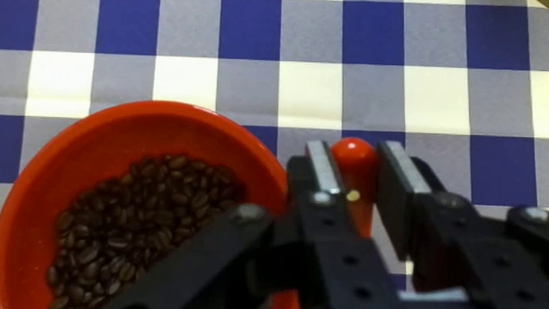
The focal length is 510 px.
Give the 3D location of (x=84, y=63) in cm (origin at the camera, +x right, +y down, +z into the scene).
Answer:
(-12.3, -5.9, 32.2)

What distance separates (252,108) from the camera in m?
0.32

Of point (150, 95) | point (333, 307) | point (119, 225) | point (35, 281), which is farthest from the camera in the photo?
point (150, 95)

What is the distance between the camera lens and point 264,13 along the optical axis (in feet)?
1.08

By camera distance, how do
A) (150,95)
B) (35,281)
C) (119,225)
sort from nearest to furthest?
1. (35,281)
2. (119,225)
3. (150,95)

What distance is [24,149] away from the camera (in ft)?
1.04

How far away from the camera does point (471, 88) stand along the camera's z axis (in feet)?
1.08

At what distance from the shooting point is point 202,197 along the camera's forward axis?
0.979 ft

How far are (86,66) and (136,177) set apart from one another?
0.271 feet

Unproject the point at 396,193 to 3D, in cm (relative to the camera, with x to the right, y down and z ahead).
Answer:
(3.5, 1.1, 14.6)

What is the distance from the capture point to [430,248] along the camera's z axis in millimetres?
123

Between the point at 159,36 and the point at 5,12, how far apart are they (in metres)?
0.10

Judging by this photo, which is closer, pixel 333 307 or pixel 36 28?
pixel 333 307

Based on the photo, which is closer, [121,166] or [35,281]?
[35,281]

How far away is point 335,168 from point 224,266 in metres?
0.06

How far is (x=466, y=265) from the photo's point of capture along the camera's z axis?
0.10 meters

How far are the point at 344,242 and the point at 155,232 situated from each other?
0.697 feet

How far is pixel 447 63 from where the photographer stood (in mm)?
330

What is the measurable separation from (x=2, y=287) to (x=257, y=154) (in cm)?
14.2

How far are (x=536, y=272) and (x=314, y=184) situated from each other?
0.200ft

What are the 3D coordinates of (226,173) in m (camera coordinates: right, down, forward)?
(-0.028, 0.011, 0.301)

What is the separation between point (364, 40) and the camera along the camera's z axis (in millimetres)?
329

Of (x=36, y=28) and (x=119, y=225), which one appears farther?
(x=36, y=28)
